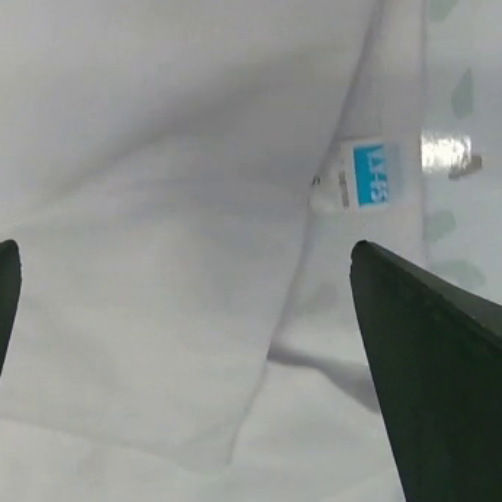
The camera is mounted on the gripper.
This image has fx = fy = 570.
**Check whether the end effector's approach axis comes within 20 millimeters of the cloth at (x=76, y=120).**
no

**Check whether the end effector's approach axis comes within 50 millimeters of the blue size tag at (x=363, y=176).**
no

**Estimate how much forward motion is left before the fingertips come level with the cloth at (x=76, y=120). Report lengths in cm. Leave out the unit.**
6.2

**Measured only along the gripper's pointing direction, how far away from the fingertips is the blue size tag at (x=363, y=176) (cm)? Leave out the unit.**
4.4

